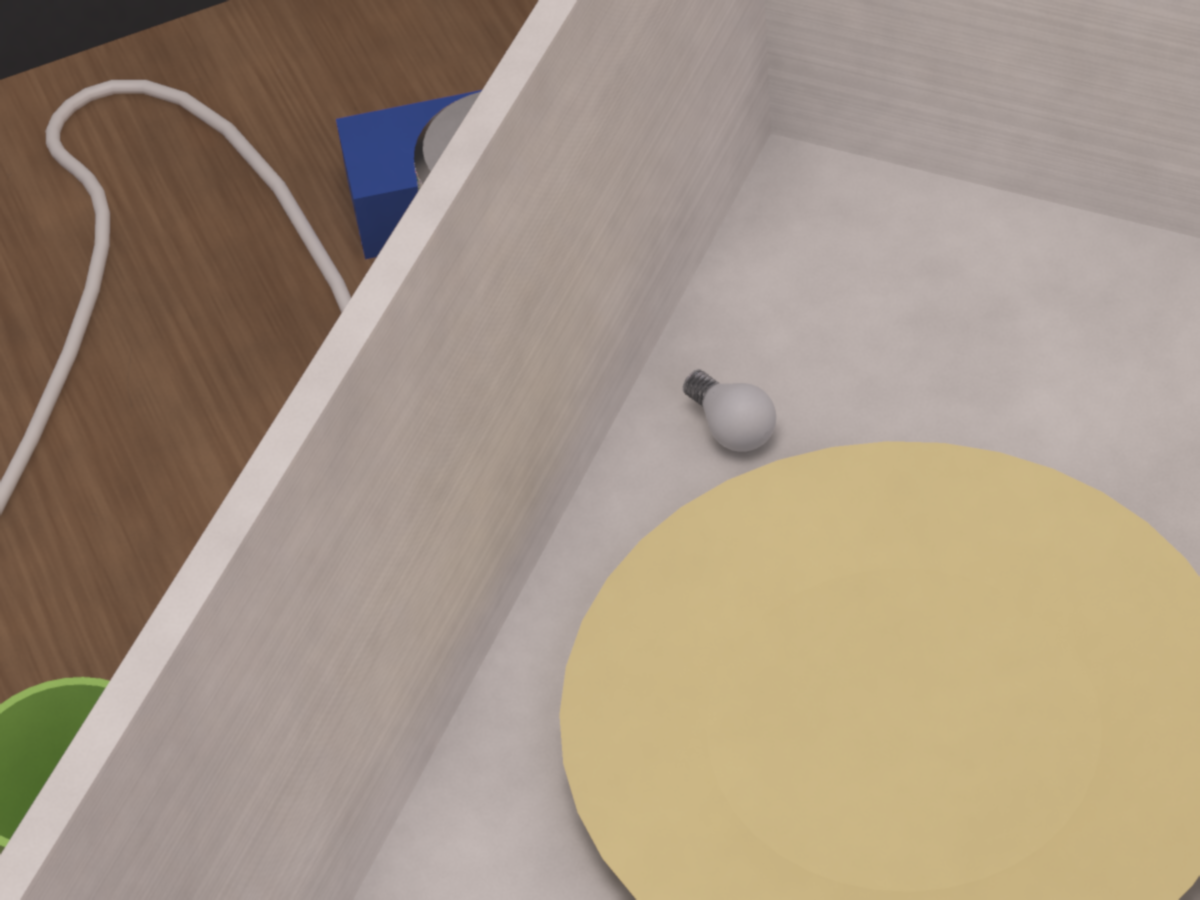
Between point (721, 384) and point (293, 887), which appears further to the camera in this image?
point (721, 384)

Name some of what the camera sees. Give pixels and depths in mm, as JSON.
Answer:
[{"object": "bulb", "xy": [733, 411], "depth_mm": 1233}]

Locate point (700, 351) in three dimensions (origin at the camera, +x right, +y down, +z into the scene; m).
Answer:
(0.040, -0.040, 1.287)

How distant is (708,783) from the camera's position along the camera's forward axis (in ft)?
3.761

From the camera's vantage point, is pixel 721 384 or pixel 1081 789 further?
pixel 721 384

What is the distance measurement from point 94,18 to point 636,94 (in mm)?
460

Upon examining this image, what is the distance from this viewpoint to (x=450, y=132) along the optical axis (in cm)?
120.7

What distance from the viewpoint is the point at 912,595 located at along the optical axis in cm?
119.5

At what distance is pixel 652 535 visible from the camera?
47.53 inches

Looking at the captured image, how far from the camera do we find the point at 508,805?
1153mm

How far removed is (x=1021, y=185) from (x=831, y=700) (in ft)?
0.892

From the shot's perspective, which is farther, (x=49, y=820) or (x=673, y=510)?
(x=673, y=510)

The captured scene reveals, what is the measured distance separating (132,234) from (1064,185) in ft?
1.288

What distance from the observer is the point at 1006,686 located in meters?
1.165

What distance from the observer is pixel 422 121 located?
133.7 centimetres

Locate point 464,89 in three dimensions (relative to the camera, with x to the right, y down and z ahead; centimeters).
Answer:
(-5.9, -15.8, 140.0)

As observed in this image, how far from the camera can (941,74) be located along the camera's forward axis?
1.297 metres

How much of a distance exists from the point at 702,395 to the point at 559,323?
0.096 m
